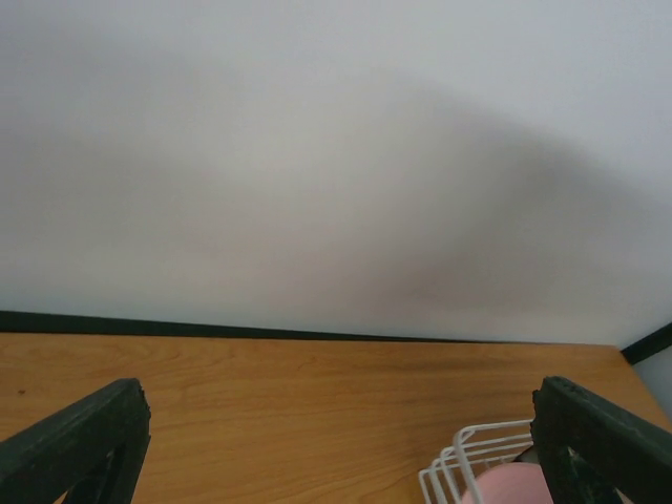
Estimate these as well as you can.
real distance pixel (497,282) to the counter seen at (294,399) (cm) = 31.1
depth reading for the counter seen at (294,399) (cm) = 47.6
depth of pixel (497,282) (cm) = 56.1
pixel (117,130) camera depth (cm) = 29.6
